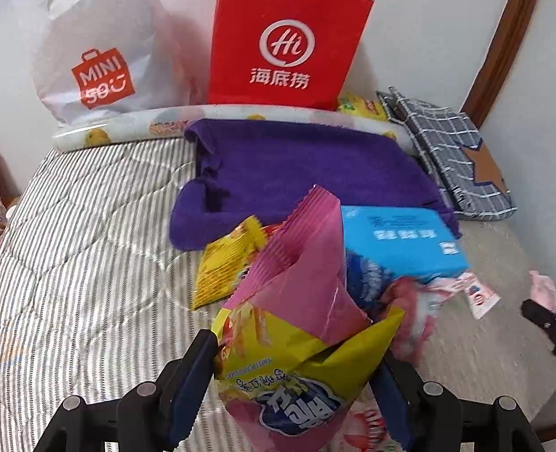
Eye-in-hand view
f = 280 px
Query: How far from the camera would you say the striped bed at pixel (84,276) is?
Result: 217 millimeters
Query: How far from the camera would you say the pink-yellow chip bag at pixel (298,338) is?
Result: 81 millimeters
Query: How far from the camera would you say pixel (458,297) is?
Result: 278 millimeters
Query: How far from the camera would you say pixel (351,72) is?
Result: 531 millimeters
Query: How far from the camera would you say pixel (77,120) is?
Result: 327 millimeters
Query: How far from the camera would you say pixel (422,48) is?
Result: 488 millimeters
